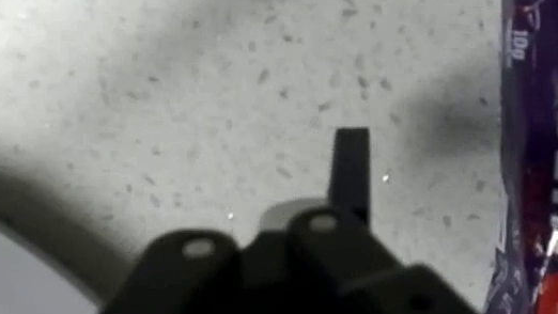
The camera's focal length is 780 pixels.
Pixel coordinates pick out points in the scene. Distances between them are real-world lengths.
[request] I want to know how far the spot at (155,215) is from the spot at (420,280). A rough figure will do.
[reply] 12 cm
[request] Range to the spot at (282,170)? A rough figure will do.
[reply] 20 cm
[request] How far from the camera would you say the spot at (155,215) is? A rough figure will do.
[reply] 21 cm
[request] What's the distance between the spot at (411,159) and the spot at (490,18)? A rough figure will do.
[reply] 4 cm
